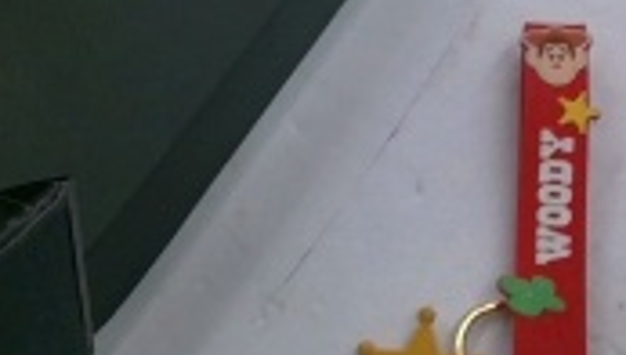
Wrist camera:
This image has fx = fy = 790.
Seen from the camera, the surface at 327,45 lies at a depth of 22 cm.
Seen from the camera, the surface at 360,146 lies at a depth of 21 cm.
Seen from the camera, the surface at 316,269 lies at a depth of 20 cm.
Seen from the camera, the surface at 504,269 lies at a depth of 19 cm.
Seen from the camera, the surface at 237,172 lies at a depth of 21 cm.
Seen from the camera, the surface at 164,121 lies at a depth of 22 cm.
